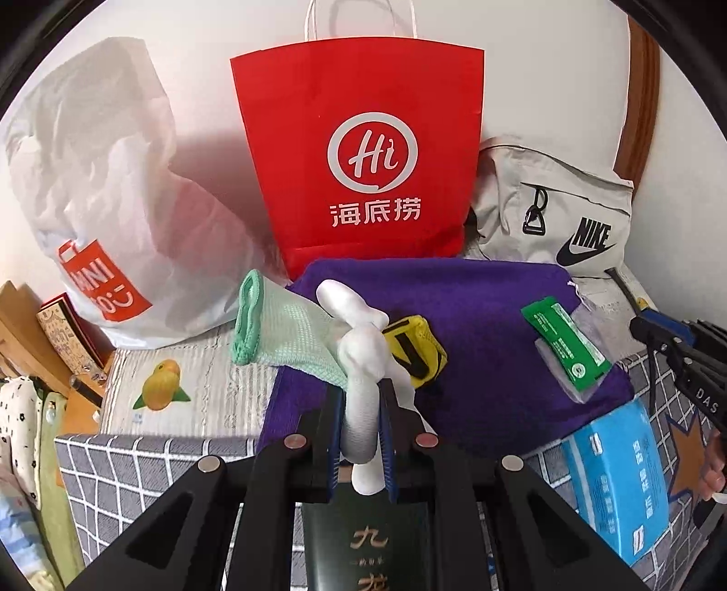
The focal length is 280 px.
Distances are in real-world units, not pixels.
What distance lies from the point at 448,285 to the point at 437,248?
0.05m

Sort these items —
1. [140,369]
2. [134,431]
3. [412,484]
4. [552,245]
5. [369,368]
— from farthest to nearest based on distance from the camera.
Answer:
[552,245] → [140,369] → [134,431] → [369,368] → [412,484]

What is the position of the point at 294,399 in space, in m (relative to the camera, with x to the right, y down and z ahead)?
(-0.052, 0.078, 0.199)

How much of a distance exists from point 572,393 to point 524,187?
0.813ft

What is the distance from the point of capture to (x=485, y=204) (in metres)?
0.33

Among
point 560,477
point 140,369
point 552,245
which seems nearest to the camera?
point 560,477

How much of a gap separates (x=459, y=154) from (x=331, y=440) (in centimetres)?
27.7

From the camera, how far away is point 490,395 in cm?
23.0

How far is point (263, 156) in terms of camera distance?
0.749 feet

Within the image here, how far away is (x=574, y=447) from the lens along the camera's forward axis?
0.17m

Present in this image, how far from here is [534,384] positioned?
23.2 centimetres

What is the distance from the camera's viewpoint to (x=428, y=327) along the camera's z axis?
0.26 meters

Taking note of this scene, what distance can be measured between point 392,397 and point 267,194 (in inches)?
9.34

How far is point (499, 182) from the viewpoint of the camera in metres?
0.30

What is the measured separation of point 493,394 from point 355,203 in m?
0.23

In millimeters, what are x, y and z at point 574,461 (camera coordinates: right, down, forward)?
(193, 144, 165)

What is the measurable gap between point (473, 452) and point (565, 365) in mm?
142

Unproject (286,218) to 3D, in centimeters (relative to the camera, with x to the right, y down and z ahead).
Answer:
(-8.1, -8.2, 28.2)

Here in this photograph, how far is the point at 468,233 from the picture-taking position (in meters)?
0.38

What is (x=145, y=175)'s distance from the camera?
0.485 ft

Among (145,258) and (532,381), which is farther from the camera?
(532,381)

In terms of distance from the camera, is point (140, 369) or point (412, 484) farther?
point (140, 369)
